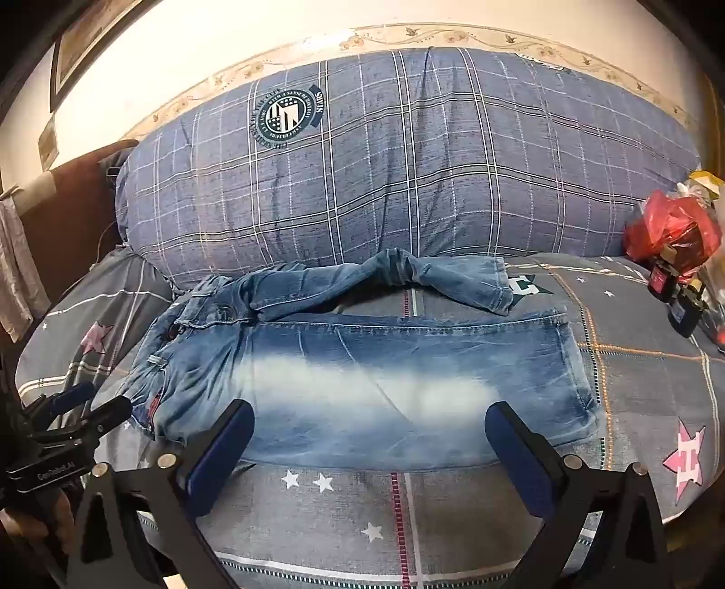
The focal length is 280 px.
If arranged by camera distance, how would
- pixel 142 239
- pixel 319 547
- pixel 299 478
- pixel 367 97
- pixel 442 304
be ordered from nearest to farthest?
pixel 319 547 → pixel 299 478 → pixel 442 304 → pixel 367 97 → pixel 142 239

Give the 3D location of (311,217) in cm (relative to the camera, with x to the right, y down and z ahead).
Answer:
(-10.3, -18.7, 49.0)

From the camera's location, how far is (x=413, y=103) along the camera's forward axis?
0.40 meters

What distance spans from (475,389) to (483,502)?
0.11 meters

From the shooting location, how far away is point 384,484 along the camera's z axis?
0.20 metres

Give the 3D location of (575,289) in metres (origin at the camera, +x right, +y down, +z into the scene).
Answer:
(0.304, -0.040, 0.322)

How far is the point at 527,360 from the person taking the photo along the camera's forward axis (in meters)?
0.25

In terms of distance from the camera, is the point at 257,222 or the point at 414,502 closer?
the point at 414,502

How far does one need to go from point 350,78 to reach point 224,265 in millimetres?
474

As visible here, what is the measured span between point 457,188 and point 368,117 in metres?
0.21

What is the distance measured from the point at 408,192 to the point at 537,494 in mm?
483

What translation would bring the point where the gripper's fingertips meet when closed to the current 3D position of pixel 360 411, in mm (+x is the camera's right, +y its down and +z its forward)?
(-7, 50, 115)

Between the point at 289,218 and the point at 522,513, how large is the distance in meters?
0.55

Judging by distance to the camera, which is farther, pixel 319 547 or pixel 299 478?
pixel 299 478

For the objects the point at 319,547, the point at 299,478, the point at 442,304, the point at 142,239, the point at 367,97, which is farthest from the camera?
the point at 142,239

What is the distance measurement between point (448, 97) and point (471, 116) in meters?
0.06

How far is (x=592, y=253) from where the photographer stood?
44.9 centimetres

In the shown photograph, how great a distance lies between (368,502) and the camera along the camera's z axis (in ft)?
0.62

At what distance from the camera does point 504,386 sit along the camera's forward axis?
23.5cm

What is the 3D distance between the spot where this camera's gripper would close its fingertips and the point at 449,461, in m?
0.12

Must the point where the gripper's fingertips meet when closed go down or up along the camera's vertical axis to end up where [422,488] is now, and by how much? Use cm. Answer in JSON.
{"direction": "down", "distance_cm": 10.0}

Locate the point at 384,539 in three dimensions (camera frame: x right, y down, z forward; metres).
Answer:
(0.014, 0.169, 0.162)

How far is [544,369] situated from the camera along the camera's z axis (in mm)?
233

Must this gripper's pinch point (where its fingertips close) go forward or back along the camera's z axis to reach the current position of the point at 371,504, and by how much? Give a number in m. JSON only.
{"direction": "forward", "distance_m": 0.056}

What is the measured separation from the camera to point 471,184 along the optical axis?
16.99 inches

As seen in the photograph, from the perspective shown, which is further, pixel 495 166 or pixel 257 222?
pixel 257 222

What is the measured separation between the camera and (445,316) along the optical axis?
0.33m
